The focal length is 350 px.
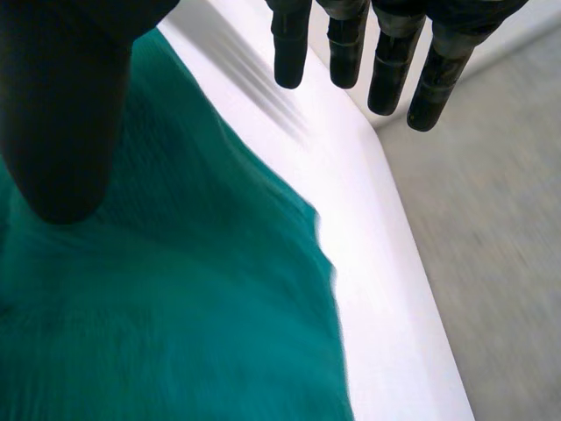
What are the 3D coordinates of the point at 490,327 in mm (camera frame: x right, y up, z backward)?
(317, -179, -510)

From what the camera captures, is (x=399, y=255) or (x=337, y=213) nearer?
(x=337, y=213)

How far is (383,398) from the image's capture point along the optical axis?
0.277 metres

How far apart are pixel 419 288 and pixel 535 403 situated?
0.193 metres

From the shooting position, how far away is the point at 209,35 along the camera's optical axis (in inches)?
11.87

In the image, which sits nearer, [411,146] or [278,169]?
[278,169]

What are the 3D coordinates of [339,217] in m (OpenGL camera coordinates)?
(0.067, -0.010, -0.372)

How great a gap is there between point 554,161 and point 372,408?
1.748ft

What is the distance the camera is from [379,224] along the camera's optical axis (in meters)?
0.497

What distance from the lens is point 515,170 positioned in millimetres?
587

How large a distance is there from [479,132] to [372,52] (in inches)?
10.23

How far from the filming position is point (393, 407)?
0.285m

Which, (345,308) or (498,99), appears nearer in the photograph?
(345,308)

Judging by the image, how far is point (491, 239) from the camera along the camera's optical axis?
564 mm

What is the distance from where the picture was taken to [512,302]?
0.506m

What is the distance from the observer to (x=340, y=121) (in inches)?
22.38

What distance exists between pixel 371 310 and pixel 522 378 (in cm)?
30.1
